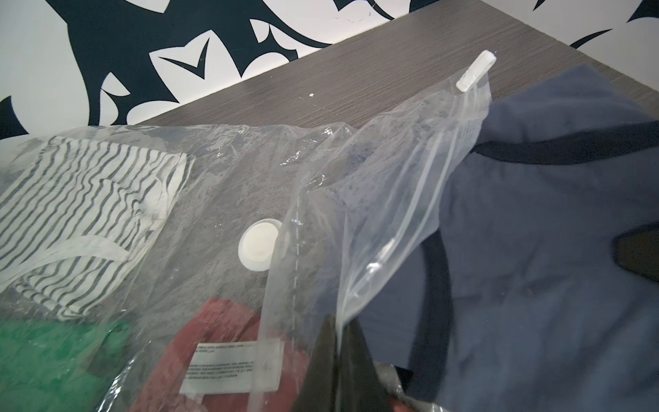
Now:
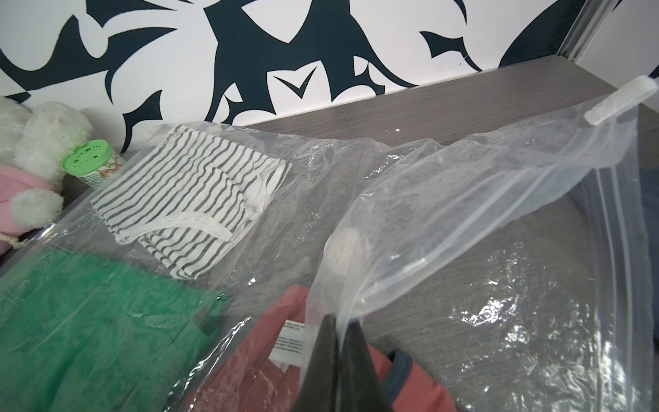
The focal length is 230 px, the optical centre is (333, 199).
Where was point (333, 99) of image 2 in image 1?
[241, 73]
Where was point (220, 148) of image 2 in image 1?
[109, 154]
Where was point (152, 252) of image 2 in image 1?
[30, 296]
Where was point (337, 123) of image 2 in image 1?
[247, 99]
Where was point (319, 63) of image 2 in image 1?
[211, 33]
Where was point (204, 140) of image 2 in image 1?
[87, 149]
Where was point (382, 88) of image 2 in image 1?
[294, 52]
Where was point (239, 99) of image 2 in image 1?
[124, 91]
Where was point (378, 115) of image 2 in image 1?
[290, 83]
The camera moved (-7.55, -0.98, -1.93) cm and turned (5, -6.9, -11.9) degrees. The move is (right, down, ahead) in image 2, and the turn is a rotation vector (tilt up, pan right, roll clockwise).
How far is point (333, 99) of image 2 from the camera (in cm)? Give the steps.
In image 1: (241, 73)
Lens distortion: small, but non-square pixels can throw off triangulation
Depth by eye ≈ 50.0 cm
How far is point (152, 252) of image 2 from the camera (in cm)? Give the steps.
In image 1: (30, 296)
Lens distortion: small
Without the rotation = (30, 296) rotated by (-5, 6.9, 11.9) degrees = (76, 249)
Parallax in x = 76 − 152 = -76 px
Pixels from centre = 76 − 333 = -257 px
Depth = (focal length × move right − pixels from centre × move ahead) ÷ parallax = (230 × (-7.55) − (-257) × (-1.93)) ÷ (-76) = (-1736.5 − 496.01) ÷ (-76) = -2232.51 ÷ (-76) = 29.4 cm
